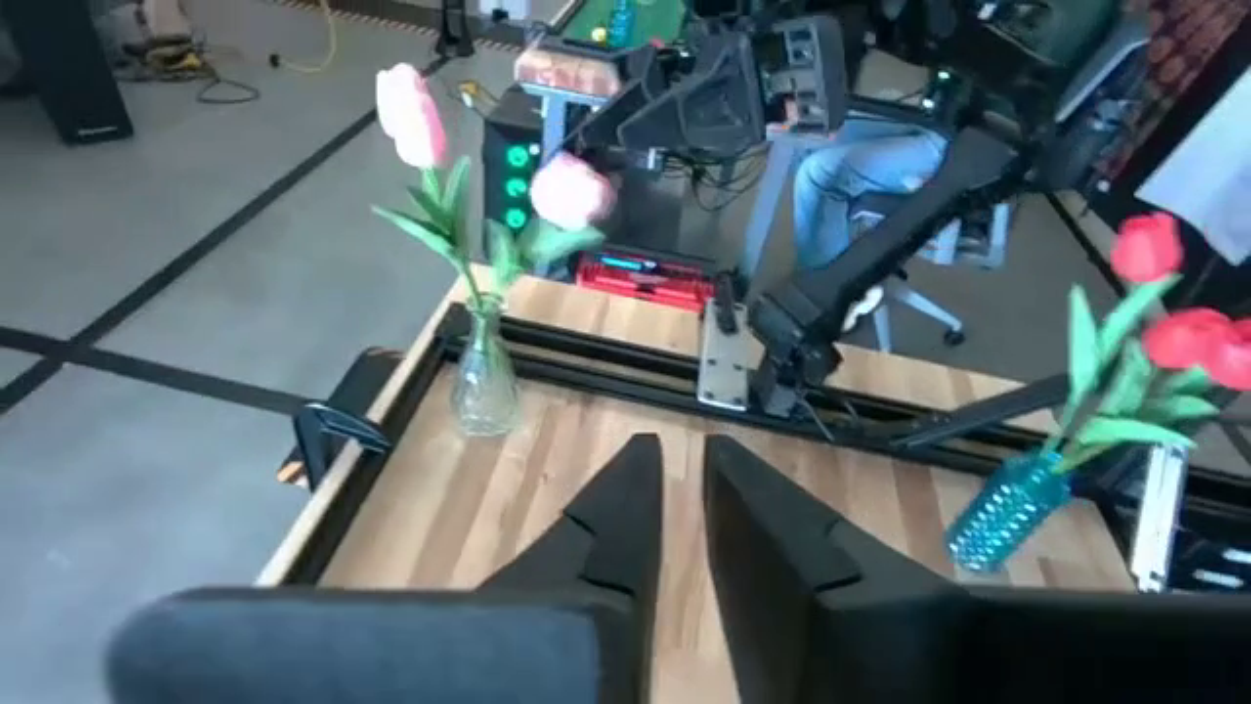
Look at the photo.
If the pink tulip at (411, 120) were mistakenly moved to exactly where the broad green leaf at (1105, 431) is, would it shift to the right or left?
right
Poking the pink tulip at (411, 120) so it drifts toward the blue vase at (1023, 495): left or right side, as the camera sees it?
left
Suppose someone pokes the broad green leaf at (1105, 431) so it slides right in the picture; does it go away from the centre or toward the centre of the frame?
away from the centre
